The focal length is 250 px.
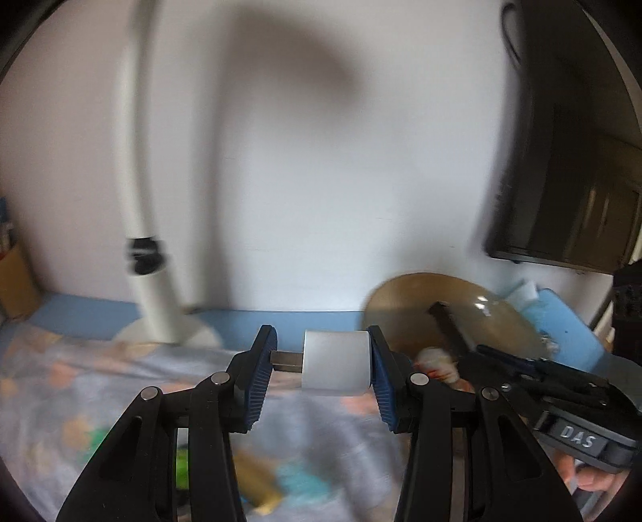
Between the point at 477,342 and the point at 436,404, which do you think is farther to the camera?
the point at 477,342

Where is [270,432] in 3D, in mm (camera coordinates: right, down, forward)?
(-46, 159, 195)

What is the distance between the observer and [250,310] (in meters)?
0.33

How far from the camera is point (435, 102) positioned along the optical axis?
204mm

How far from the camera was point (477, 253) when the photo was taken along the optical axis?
0.32 meters

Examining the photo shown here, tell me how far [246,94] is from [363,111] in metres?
0.12

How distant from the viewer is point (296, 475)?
162 mm

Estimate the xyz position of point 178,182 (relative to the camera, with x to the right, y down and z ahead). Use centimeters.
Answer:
(-15.3, -9.4, 22.5)

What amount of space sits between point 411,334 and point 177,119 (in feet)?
1.28

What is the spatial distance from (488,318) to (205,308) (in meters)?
0.42

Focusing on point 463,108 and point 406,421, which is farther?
point 463,108

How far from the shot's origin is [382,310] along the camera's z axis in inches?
11.32

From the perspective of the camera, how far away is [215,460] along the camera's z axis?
44mm

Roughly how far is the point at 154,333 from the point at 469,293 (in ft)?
1.39

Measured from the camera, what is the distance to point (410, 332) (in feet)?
1.03

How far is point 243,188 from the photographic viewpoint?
0.790 ft

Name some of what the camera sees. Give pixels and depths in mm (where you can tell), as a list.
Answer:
- white desk lamp (154, 290): 195 mm
- patterned cloth (100, 385)
- white plug adapter (336, 363): 96 mm

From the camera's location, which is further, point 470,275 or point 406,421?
point 470,275
